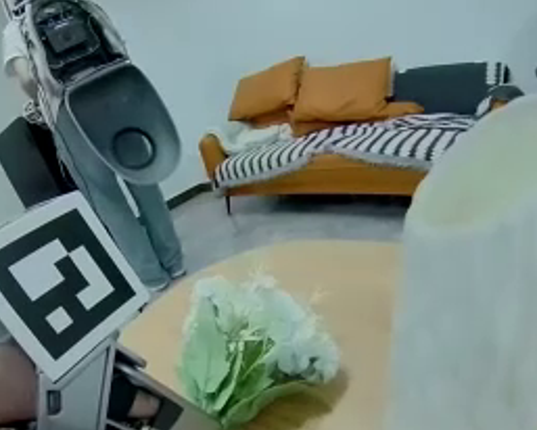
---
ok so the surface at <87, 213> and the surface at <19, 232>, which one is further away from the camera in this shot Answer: The surface at <87, 213>.
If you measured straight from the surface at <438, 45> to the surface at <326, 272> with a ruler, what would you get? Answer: 1.730 m.
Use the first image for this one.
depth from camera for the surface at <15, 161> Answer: 1.498 m.
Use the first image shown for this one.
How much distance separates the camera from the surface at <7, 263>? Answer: 0.104 m.
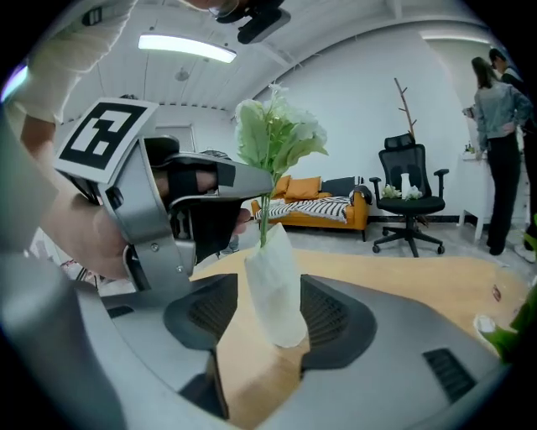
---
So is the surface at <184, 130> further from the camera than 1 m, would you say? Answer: Yes.
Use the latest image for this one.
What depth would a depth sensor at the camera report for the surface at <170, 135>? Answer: 2.070 m.
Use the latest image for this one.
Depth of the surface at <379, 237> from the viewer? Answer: 1.064 m.
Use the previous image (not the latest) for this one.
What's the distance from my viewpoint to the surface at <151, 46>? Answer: 2.643 m.
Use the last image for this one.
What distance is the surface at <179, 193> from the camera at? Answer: 0.102 m.
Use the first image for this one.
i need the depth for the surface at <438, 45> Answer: 1.570 m.
